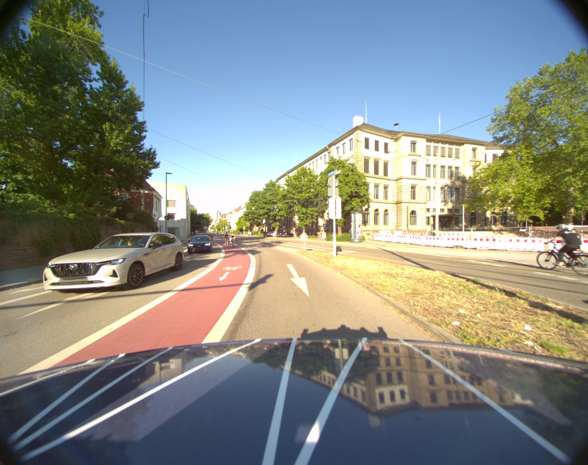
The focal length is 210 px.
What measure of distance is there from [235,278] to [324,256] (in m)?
6.17

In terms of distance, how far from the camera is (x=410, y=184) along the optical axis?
38127 mm

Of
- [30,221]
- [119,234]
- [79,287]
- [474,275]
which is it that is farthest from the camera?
[119,234]

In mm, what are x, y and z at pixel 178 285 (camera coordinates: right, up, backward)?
(-3926, -1687, -6950)

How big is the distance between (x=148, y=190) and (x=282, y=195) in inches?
856

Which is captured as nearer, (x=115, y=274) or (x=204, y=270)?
(x=115, y=274)

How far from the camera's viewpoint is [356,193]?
3266cm

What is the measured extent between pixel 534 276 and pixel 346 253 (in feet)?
29.7

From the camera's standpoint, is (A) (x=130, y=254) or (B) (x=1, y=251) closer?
(A) (x=130, y=254)

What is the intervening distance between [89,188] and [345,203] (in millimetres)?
26718

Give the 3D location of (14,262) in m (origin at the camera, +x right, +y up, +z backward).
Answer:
(-12.33, -1.20, -9.05)

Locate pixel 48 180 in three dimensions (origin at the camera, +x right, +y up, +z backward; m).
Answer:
(-21.17, 4.65, -17.74)

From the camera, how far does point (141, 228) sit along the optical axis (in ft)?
74.3

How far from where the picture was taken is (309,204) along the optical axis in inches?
1670

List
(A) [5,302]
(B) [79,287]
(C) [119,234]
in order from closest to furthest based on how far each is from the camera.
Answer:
1. (B) [79,287]
2. (A) [5,302]
3. (C) [119,234]

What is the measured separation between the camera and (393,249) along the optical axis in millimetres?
18641

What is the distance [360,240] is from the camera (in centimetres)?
2850

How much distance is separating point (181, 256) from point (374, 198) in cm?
3587

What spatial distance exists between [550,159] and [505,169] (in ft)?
15.0

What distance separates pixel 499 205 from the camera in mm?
25777

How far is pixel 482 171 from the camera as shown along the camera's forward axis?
2669 cm

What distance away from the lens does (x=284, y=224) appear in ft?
221
